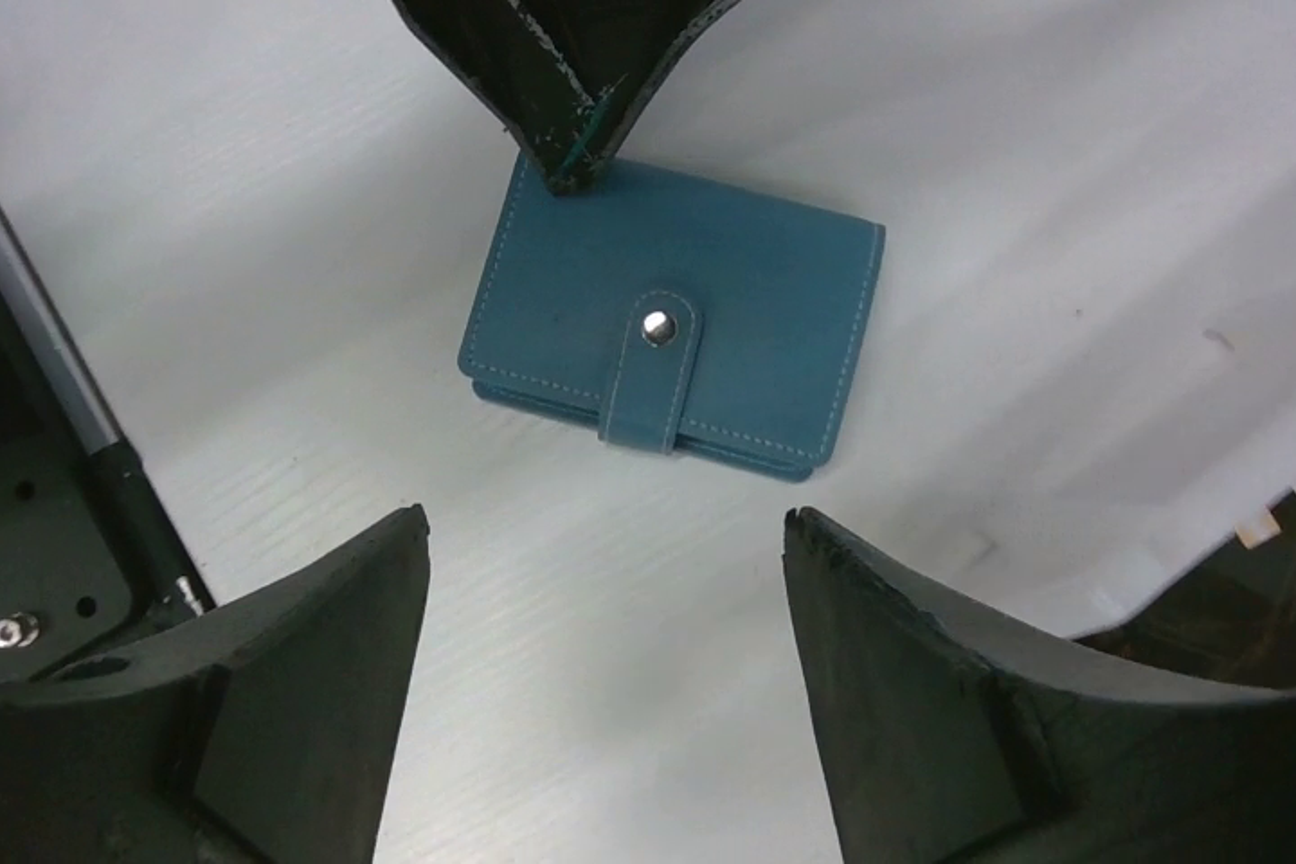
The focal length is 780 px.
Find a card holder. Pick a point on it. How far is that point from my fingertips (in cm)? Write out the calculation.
Where the fingertips would meet: at (603, 522), depth ≈ 15.0 cm
Card holder: at (670, 310), depth ≈ 20.3 cm
Ahead = object depth - fingertip depth = 20.3 - 15.0 = 5.3 cm
Right of the fingertips ≈ 1.7 cm
Down from the fingertips ≈ -4.9 cm
Straight-line distance = √(ahead² + right² + down²) = √(5.3² + 1.7² + (-4.9)²) = 7.4 cm
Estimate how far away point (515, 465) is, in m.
0.23
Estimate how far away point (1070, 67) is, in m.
0.23
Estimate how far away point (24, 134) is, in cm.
24.6
